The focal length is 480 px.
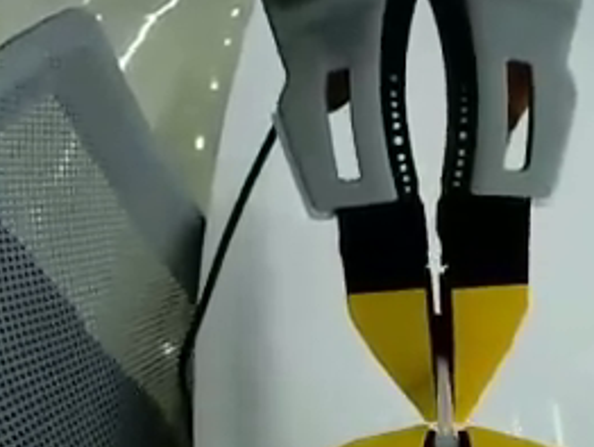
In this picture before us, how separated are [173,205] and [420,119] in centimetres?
25.8

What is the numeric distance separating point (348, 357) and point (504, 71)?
0.644ft

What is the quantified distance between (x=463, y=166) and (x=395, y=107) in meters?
0.02

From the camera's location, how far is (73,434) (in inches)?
7.85

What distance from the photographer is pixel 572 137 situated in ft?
1.54

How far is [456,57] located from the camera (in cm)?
11.0

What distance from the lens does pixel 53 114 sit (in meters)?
0.24

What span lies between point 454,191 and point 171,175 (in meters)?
0.24

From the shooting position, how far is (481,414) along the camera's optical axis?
0.773 feet

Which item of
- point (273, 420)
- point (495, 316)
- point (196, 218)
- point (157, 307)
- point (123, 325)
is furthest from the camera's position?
point (196, 218)

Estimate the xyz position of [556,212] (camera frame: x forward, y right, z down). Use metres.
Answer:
(0.368, 0.221, -0.008)

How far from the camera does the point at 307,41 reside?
0.370ft

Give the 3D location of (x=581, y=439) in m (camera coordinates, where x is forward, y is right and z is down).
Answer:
(0.220, 0.154, 0.130)

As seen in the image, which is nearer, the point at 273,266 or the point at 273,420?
the point at 273,420

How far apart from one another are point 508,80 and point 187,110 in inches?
80.10

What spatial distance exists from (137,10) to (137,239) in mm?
2951

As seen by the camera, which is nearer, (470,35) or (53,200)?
(470,35)

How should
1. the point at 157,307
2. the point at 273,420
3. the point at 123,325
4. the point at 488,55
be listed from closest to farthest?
the point at 488,55
the point at 273,420
the point at 123,325
the point at 157,307

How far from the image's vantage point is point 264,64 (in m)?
0.50

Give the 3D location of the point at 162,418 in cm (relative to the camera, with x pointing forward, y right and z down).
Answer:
(25.5, -8.4, 11.0)

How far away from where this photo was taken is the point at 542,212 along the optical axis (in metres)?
0.37

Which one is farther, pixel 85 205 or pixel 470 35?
pixel 85 205

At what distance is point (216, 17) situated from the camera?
2.74 m
